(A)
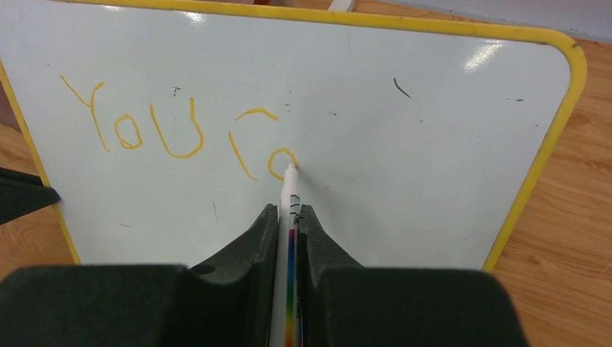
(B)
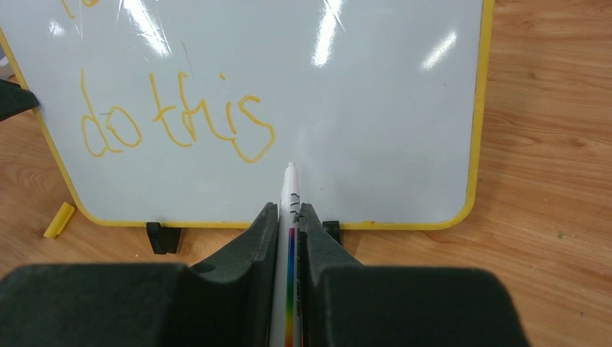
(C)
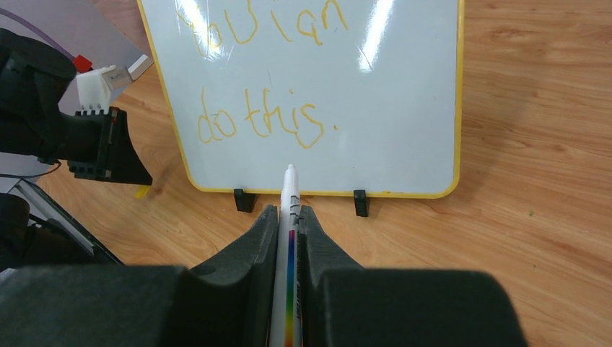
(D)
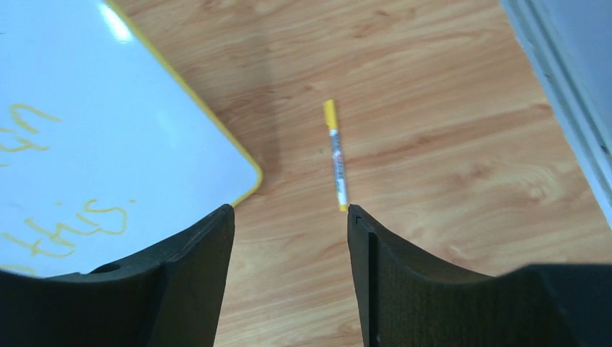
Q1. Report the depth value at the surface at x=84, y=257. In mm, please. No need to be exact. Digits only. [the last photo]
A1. 330

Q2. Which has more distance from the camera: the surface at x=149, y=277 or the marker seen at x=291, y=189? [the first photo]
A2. marker seen at x=291, y=189

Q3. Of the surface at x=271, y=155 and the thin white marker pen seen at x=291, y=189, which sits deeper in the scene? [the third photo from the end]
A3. surface at x=271, y=155

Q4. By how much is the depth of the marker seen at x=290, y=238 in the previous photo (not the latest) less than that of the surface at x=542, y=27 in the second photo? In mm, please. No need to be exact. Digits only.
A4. 223

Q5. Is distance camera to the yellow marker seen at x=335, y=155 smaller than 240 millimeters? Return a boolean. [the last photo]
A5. false

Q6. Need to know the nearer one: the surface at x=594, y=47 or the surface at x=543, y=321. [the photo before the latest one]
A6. surface at x=543, y=321

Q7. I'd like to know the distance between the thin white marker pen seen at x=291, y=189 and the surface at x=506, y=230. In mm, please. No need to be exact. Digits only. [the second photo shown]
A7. 186

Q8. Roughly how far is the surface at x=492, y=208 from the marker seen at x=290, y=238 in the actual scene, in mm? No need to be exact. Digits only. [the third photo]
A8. 299

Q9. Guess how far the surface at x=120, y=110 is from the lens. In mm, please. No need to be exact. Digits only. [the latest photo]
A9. 267

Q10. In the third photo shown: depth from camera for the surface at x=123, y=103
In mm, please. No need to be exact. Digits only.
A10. 713

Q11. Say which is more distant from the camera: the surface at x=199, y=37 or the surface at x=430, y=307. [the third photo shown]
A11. surface at x=199, y=37

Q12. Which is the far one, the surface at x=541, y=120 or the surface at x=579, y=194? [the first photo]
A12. surface at x=579, y=194

